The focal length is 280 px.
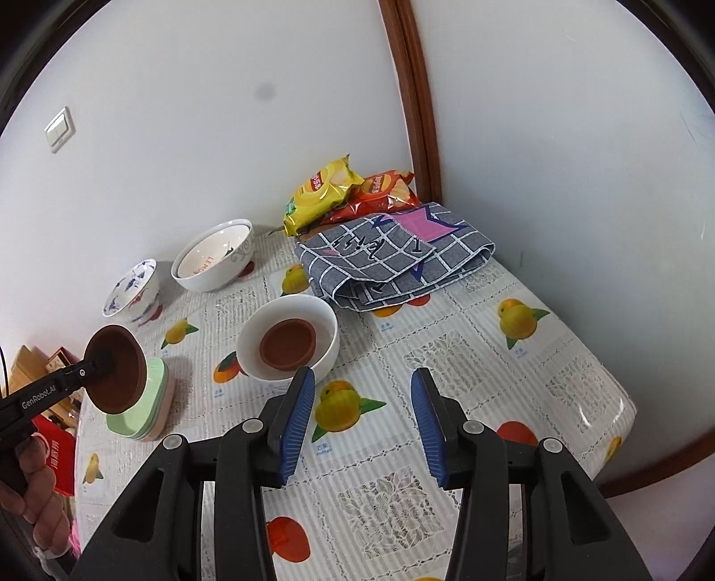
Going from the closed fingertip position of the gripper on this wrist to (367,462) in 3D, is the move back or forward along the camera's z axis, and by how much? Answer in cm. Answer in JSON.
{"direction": "forward", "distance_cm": 11.2}

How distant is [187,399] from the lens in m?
0.327

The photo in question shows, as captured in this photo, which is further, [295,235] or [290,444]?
[295,235]

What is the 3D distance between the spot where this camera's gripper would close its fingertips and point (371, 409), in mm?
170

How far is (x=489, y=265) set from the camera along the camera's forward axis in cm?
38.6

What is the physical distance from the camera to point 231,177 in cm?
52.0

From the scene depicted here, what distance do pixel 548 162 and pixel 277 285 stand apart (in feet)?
1.636

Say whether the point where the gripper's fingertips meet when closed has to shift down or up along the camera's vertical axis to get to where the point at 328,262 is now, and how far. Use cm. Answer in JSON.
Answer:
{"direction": "up", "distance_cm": 9.5}

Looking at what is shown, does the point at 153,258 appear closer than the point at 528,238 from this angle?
No

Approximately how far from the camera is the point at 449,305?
1.173 feet

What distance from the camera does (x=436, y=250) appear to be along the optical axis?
15.64 inches

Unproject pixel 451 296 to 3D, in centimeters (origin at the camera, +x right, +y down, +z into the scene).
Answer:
(12.2, -1.2, 36.8)

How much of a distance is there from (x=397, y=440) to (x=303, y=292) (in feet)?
0.897

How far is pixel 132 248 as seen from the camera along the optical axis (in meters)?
0.497

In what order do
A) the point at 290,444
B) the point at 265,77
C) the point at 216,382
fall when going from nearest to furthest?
the point at 290,444
the point at 216,382
the point at 265,77

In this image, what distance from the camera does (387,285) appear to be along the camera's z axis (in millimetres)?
377

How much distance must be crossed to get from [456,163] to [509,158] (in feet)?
0.576

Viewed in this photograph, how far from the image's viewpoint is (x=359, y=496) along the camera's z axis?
219mm

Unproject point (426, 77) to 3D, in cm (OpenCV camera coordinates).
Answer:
(14.3, -51.7, 45.4)

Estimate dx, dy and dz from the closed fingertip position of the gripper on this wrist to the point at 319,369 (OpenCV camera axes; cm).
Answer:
(-4.5, 2.9, 14.4)

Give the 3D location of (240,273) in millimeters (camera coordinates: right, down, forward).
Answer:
(-247, -63, 514)

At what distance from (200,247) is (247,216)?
0.135 metres

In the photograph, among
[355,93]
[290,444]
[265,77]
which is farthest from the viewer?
[355,93]

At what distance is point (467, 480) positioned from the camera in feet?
0.203

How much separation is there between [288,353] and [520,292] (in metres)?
0.320

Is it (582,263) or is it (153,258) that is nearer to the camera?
(582,263)

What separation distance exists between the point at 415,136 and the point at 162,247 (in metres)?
0.679
